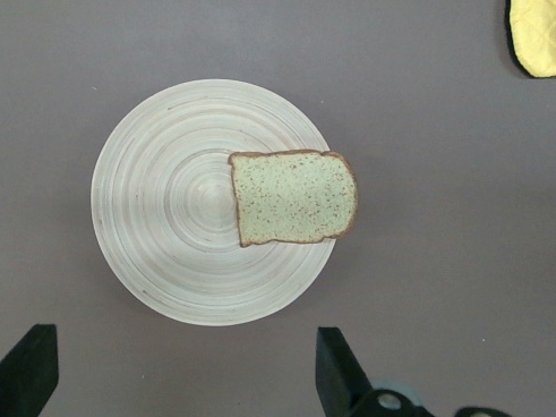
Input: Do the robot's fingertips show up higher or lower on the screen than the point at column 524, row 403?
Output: In the image, the robot's fingertips appear higher than the point at column 524, row 403.
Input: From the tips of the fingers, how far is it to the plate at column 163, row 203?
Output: I estimate 392mm.
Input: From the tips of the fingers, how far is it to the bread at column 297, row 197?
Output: I estimate 361mm.
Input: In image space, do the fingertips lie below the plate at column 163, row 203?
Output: Yes.
